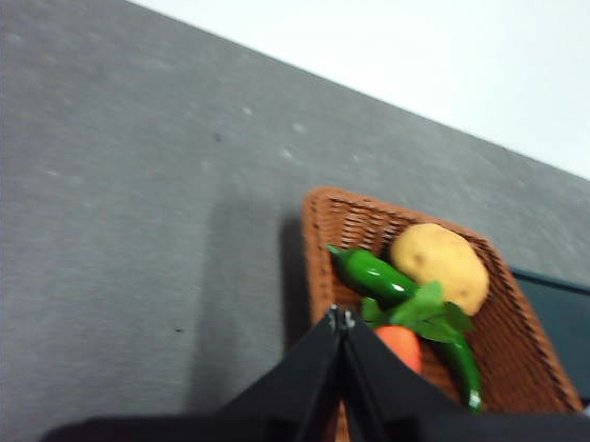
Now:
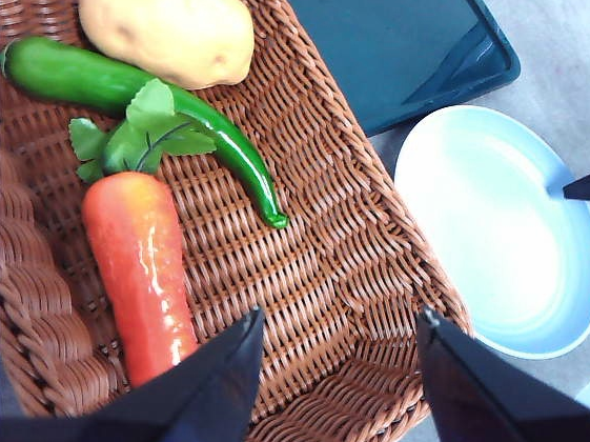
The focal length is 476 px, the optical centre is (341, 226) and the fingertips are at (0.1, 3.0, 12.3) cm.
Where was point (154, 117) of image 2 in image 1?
[429, 302]
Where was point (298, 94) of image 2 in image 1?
[512, 335]
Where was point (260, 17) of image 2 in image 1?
[492, 282]
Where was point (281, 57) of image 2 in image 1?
[503, 309]
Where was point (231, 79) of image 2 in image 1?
[466, 310]
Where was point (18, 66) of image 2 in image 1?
[350, 260]
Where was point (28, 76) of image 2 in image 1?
[354, 267]
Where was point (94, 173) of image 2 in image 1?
[376, 326]
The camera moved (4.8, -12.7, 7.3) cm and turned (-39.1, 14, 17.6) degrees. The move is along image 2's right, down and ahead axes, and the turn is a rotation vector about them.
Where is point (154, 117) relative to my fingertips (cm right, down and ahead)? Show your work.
In image 1: (429, 302)
Lens distortion: small
Without the rotation = (429, 302) rotated by (39.1, -14, -17.6) degrees = (278, -60)
Disparity in y = -60 - 117 = -177 px
Pixels from centre = -60 - 226 = -286 px
Depth = (focal length · move down - pixels from centre · move ahead) / disparity = (476 · (-12.7) - (-286) · 7.3) / (-177) = (-6045.2 - (-2087.8)) / (-177) = -3957.4 / (-177) = 22.4 cm
Right of the camera = (x - centre x) · depth / focal length = (154 - 341) · 22.4 / 476 = -8.8 cm
Down from the camera = (y - centre y) · depth / focal length = (117 - 226) · 22.4 / 476 = -5.1 cm
From the fingertips = (right, down, depth) - fingertips = (-8.8, -5.1, 22.4) - (0.1, 3.0, 12.3) = (-8.9, -8.1, 10.1) cm
Between the fingers? no
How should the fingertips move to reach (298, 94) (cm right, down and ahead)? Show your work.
In image 1: (512, 335)
Lens distortion: small
Without the rotation = (512, 335) rotated by (39.1, -14, -17.6) degrees = (371, -46)
Disparity in y = -46 - 94 = -140 px
Pixels from centre = -46 - 226 = -272 px
Depth = (focal length · move down - pixels from centre · move ahead) / disparity = (476 · (-12.7) - (-272) · 7.3) / (-140) = (-6045.2 - (-1985.6)) / (-140) = -4059.6 / (-140) = 29.0 cm
Right of the camera = (x - centre x) · depth / focal length = (298 - 341) · 29.0 / 476 = -2.6 cm
Down from the camera = (y - centre y) · depth / focal length = (94 - 226) · 29.0 / 476 = -8.0 cm
From the fingertips = (right, down, depth) - fingertips = (-2.6, -8.0, 29.0) - (0.1, 3.0, 12.3) = (-2.7, -11.0, 16.7) cm
Between the fingers? no
